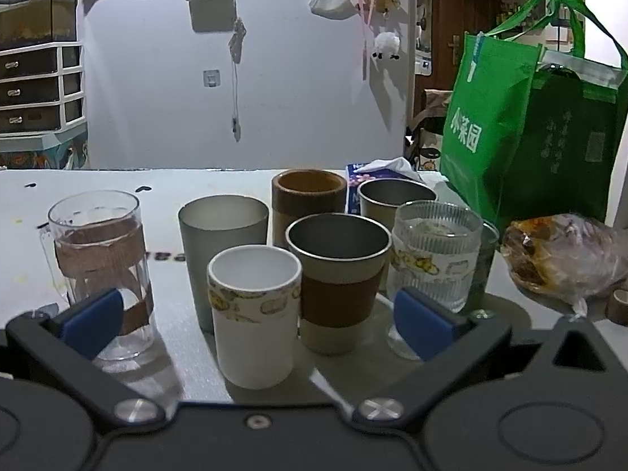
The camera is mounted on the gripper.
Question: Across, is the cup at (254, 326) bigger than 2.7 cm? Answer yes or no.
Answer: yes

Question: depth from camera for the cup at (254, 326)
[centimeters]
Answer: 25.9 cm

